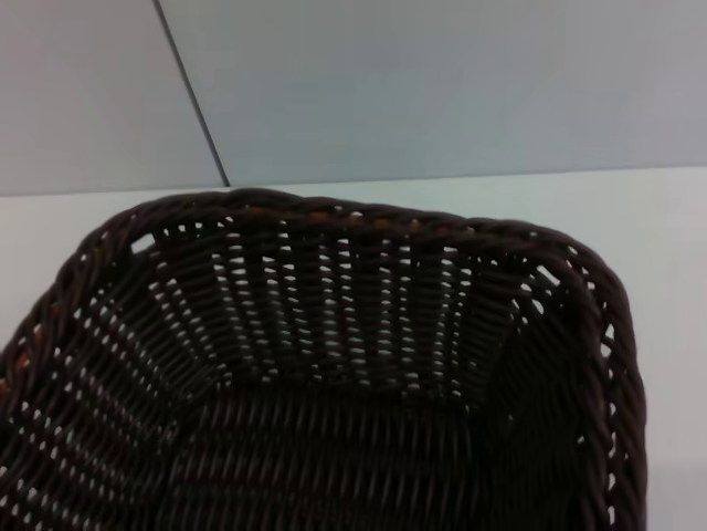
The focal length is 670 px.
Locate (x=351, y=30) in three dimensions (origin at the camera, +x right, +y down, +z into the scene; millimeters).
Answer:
(-5, -120, 341)

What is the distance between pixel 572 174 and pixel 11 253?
0.36m

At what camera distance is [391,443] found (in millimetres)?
300

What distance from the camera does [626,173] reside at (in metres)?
0.43

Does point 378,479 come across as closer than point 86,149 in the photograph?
Yes

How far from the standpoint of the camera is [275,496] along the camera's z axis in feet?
0.95

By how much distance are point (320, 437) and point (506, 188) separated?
21.2cm

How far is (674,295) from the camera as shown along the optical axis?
0.36 m

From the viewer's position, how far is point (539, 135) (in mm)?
413

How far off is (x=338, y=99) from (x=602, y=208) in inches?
6.77

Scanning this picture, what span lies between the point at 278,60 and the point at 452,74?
0.10 meters

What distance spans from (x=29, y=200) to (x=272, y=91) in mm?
199

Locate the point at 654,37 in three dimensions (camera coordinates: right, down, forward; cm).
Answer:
(15.0, -11.7, 34.5)

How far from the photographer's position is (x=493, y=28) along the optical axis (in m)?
0.34

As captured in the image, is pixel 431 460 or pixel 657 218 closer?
pixel 431 460

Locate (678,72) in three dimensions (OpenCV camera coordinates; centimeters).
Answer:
(17.1, -10.5, 36.4)

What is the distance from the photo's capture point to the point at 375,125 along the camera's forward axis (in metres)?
0.41

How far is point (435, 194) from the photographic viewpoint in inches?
17.16

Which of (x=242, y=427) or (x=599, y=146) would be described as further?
(x=599, y=146)

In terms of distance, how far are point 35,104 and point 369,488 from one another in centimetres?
28.6

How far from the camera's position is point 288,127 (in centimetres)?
40.4
